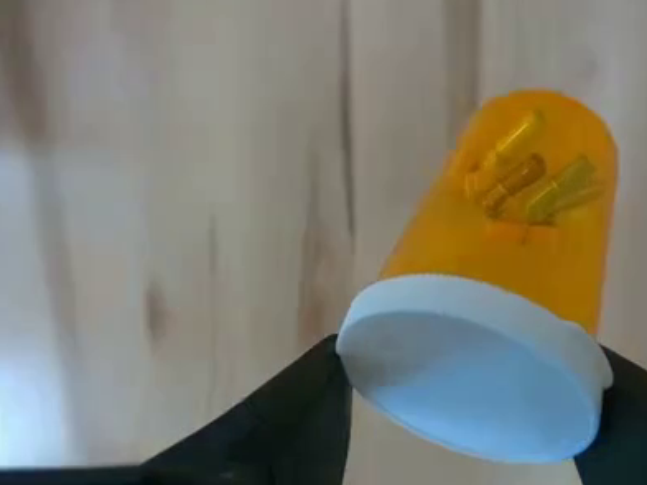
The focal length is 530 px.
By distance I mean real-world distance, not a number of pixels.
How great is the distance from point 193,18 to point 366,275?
0.112 meters

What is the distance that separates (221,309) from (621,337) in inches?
6.14

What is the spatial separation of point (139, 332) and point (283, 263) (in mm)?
74

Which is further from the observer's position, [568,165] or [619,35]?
[619,35]

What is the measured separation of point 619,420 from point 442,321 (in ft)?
0.099

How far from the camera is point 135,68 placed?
0.707ft

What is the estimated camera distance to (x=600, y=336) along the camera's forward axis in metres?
0.181

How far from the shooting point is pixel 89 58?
0.723 feet

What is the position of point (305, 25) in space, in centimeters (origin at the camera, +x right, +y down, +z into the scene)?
(-0.5, -7.6, 19.3)

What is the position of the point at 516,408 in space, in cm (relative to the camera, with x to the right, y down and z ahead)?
(3.0, 2.6, 7.9)

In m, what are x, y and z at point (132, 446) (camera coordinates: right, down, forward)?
(-0.085, 0.093, 0.252)

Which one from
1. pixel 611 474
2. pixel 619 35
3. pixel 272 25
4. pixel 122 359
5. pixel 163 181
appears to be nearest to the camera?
pixel 611 474

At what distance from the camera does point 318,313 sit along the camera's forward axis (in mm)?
212

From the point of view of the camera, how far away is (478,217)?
85 millimetres

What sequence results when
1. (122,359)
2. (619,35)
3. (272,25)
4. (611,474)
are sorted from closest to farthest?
(611,474), (619,35), (272,25), (122,359)

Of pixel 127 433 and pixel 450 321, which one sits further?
pixel 127 433

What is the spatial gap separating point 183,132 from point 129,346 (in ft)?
0.313

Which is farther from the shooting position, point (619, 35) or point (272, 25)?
point (272, 25)

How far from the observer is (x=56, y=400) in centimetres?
25.9

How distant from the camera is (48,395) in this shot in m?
0.260

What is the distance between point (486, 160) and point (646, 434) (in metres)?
0.052

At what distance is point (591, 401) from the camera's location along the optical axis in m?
0.071

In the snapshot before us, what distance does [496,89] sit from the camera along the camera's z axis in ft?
0.580
